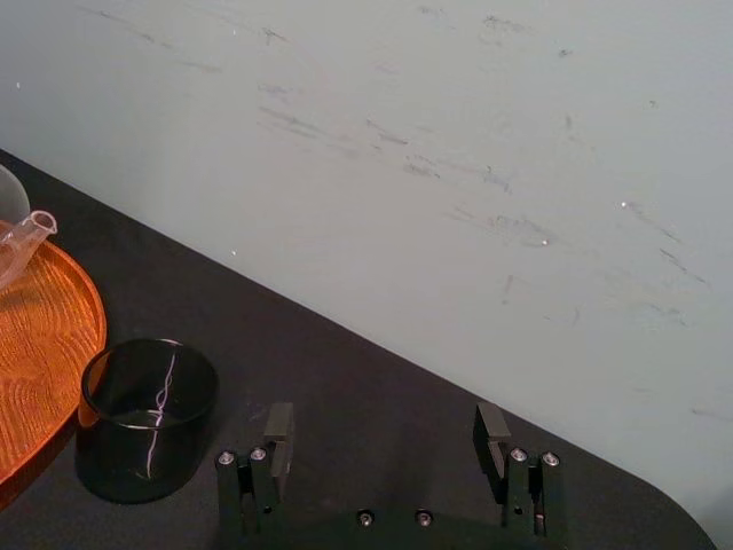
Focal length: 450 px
(1) In this picture, how far from the camera is pixel (422, 264), in millimeters? Number only.
Solution: 407
(2) camera to pixel (617, 246) distance pls
[millimeters] Number only.
Solution: 353
(3) Given pixel (477, 103) and pixel (368, 343), return the one farther from the camera.
Solution: pixel (368, 343)
(4) Is pixel (55, 307) nearer the camera than pixel (545, 304), or is it the reverse?
Solution: pixel (55, 307)
(5) What distance separates pixel (604, 397) from the camera, in millimeters? Number only.
Solution: 398
(6) How far do you reckon pixel (368, 343) is from pixel (422, 264), in millimeters? Number only.
Solution: 96
(7) Tell me the distance between pixel (617, 246) and pixel (55, 307). [millimeters] Number only.
Solution: 427
(8) Can you estimate how far pixel (545, 304) is from pixel (604, 397), in millimeters? Number only.
Solution: 102
